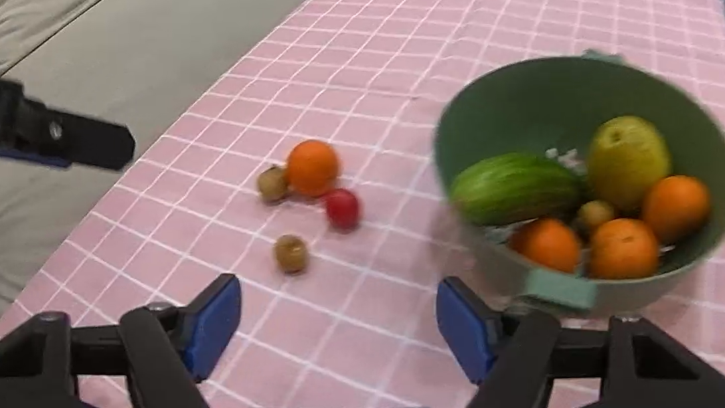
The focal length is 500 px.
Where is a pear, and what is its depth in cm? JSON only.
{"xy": [630, 155], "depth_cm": 27.7}
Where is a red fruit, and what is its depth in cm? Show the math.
Location: (342, 208)
Endpoints: (336, 188), (350, 232)
Size in pixels = sqrt((350 - 336)**2 + (232 - 188)**2) = 46 px
Actual size ~ 3.5 cm
Distance = focal length * actual size / size in pixels = 500 * 3.5 / 46 = 38.0 cm
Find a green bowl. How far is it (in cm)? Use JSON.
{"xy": [514, 105], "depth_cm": 34.9}
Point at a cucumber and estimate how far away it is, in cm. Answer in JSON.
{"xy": [514, 189], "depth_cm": 23.6}
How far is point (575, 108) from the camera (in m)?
0.347
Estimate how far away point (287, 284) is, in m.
0.338
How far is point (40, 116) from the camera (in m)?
0.141
